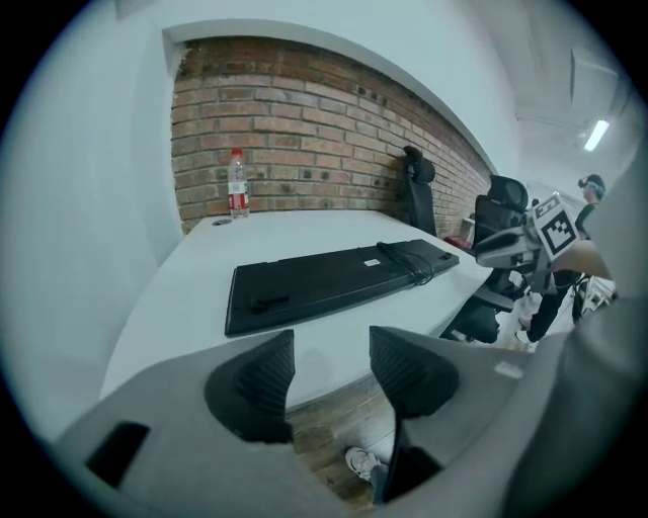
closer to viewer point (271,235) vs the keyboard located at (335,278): keyboard located at (335,278)
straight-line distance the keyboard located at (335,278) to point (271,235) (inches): 9
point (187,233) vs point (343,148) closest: point (187,233)
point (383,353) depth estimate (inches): 3
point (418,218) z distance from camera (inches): 22
